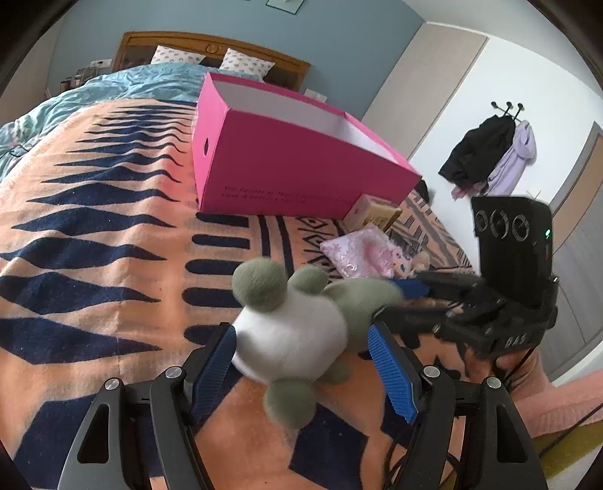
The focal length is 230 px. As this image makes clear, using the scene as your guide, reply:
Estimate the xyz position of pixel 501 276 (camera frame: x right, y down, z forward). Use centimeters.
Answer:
(16.7, 0.9, 14.4)

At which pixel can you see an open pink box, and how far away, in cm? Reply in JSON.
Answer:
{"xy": [286, 158], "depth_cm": 19.6}

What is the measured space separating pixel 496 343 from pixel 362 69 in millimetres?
2627

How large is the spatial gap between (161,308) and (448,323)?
0.18 m

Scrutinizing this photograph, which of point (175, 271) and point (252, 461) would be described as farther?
point (175, 271)

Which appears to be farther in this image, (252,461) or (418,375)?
(252,461)

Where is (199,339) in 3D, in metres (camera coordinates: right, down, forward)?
(-0.067, 0.047, 0.134)

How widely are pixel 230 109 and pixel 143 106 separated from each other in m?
0.41

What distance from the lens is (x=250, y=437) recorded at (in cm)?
10.7

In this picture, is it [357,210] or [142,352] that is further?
[357,210]

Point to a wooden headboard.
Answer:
(211, 49)

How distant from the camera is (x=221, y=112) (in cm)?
14.8

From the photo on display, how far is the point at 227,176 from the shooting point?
0.612 feet

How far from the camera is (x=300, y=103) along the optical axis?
1.177 ft

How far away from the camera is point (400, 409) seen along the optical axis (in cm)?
6.7

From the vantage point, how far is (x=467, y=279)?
0.571ft

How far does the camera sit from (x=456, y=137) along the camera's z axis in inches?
51.66

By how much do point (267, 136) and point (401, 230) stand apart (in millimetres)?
307

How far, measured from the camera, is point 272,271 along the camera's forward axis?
4.16 inches
